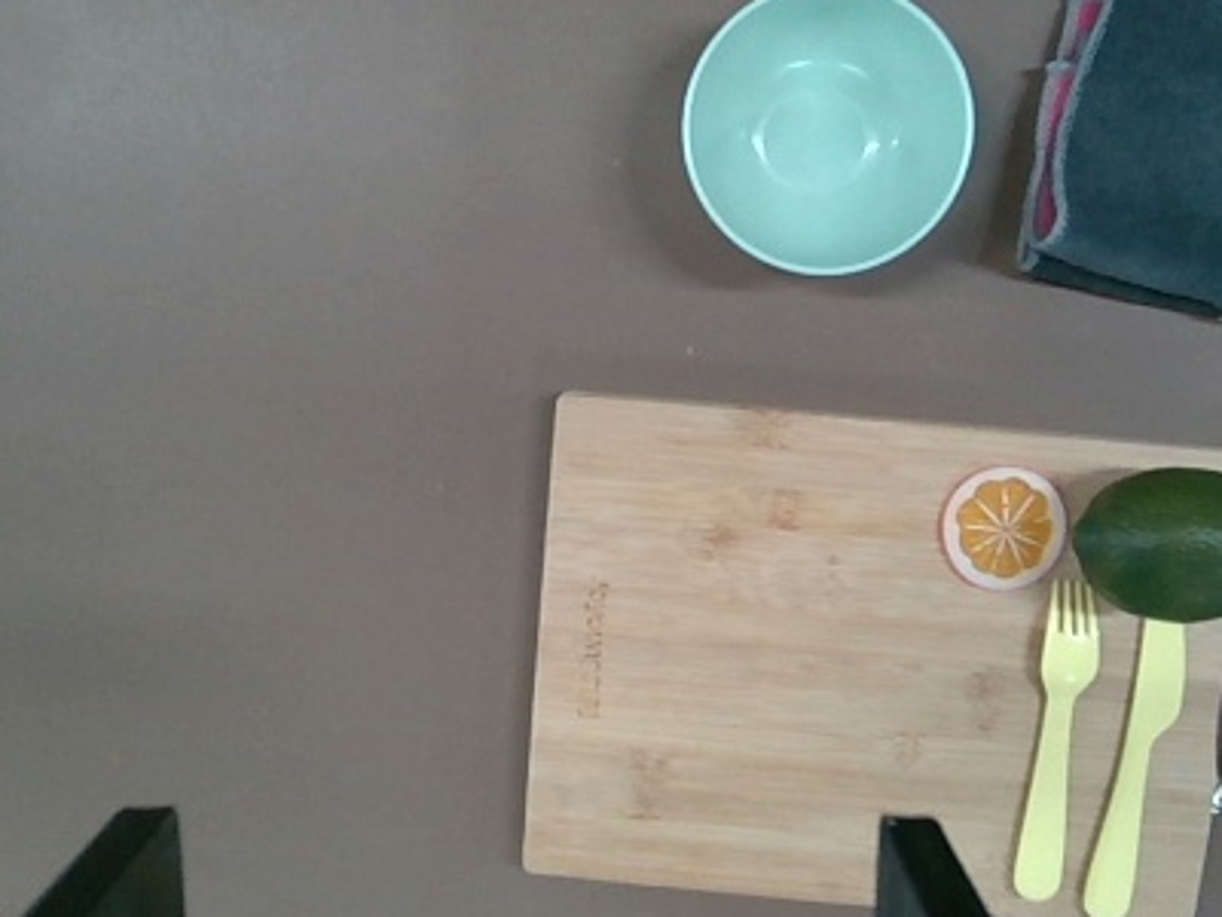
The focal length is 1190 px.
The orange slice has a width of 5.7 centimetres.
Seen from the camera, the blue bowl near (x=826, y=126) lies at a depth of 52.8 centimetres.
